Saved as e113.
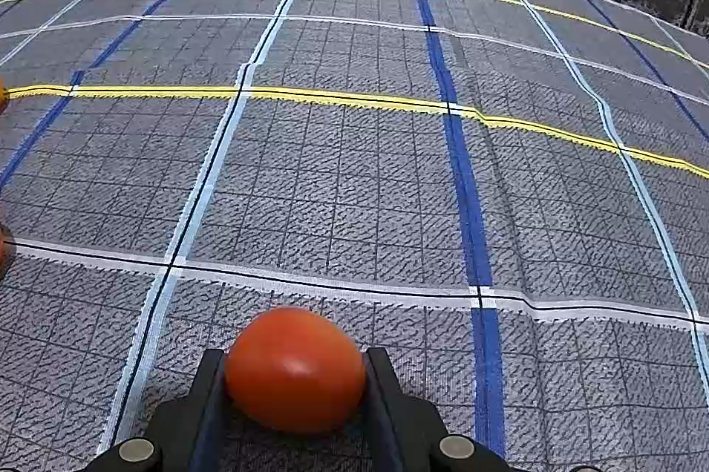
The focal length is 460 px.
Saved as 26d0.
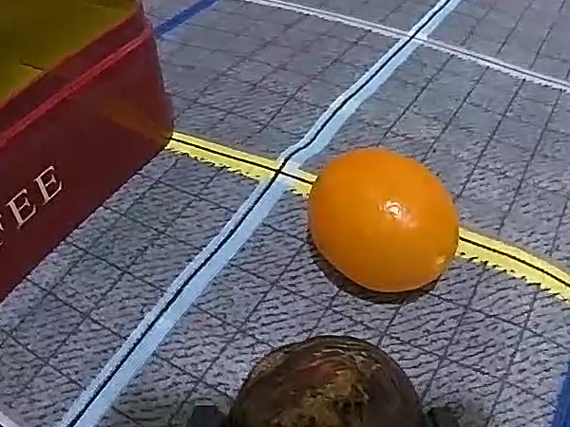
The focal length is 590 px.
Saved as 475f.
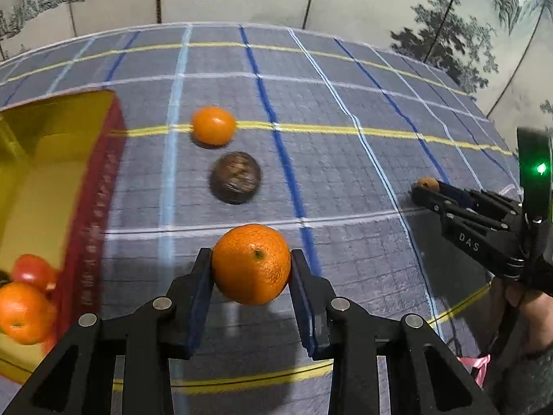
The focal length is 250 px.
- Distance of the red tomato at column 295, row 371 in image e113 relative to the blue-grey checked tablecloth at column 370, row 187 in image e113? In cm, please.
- About 9.6 cm apart.
